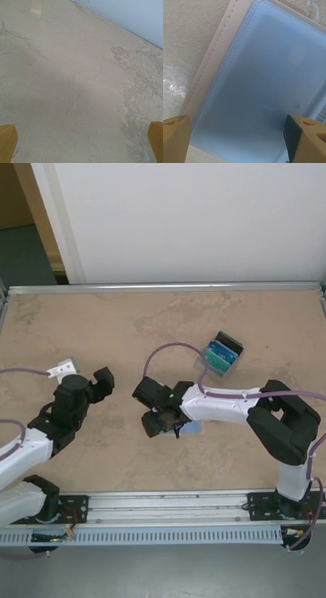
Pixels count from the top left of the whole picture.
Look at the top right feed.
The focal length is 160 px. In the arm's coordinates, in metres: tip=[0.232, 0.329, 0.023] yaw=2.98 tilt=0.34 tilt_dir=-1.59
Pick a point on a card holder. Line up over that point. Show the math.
Card holder: pixel (271, 90)
Going straight down, the gripper lands at: (239, 117)
Error right in the picture ≈ 0.019 m
Error up in the picture ≈ 0.018 m
Picture right, in the arm's axes = (cos(yaw), sin(yaw)) = (cos(2.98), sin(2.98)) = (-0.987, 0.161)
Picture up, in the arm's axes = (-sin(yaw), cos(yaw)) = (-0.161, -0.987)
Move = error right × picture right + error up × picture up = 0.019 × (-0.987, 0.161) + 0.018 × (-0.161, -0.987) = (-0.022, -0.015) m
Target = tip + move = (0.232, 0.329) + (-0.022, -0.015) = (0.210, 0.314) m
Length of the move = √((-0.022)² + (-0.015)²) = 0.027 m
Lined up already (within 0.02 m)? 0.027 ≥ 0.02, so no
